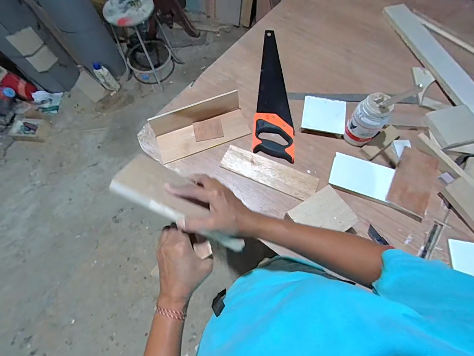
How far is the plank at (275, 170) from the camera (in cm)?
61.9
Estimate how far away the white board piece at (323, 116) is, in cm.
67.9
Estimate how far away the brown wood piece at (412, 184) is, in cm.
58.2
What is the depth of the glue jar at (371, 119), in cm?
59.8
